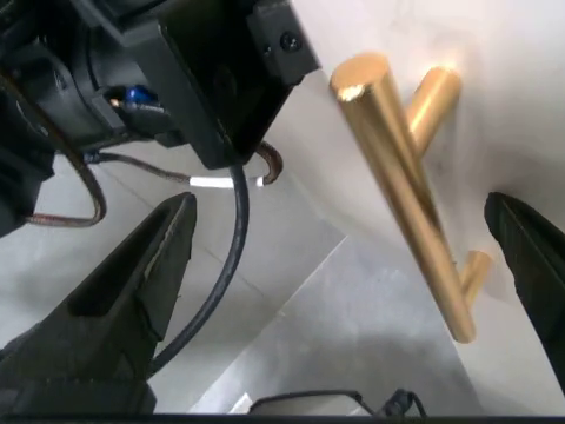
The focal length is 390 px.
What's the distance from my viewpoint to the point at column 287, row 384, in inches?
31.0
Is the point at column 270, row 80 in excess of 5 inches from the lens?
Yes
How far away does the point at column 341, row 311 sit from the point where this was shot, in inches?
32.0
